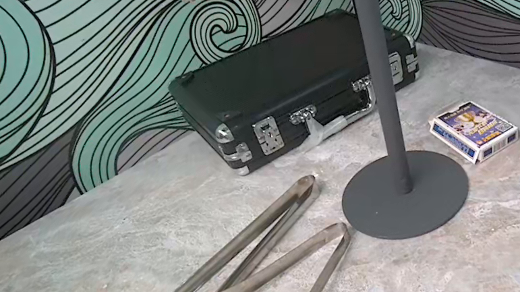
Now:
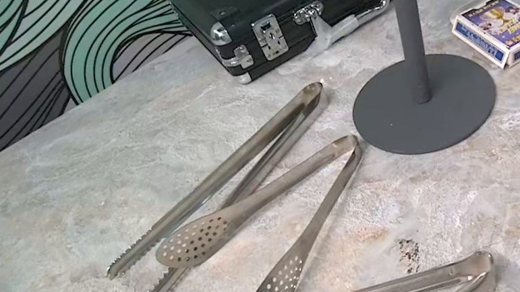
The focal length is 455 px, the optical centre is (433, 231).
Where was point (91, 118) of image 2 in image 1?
[95, 206]
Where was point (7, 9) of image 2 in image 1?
[27, 110]
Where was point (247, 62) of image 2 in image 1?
[246, 157]
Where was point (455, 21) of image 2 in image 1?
[432, 123]
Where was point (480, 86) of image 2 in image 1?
[455, 179]
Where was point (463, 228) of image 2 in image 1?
out of view
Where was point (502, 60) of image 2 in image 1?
[473, 156]
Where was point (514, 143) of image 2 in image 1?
[484, 229]
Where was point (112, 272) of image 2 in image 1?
out of view
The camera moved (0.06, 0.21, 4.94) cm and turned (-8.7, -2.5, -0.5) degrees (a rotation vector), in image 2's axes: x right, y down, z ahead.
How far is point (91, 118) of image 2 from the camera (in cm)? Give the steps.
In image 1: (95, 206)
Lens distortion: small, but non-square pixels can throw off triangulation
Depth by eye ≈ 54.5 cm
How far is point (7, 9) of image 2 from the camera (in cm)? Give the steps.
In image 1: (27, 110)
Lens distortion: small, but non-square pixels can throw off triangulation
Depth by eye ≈ 51.2 cm
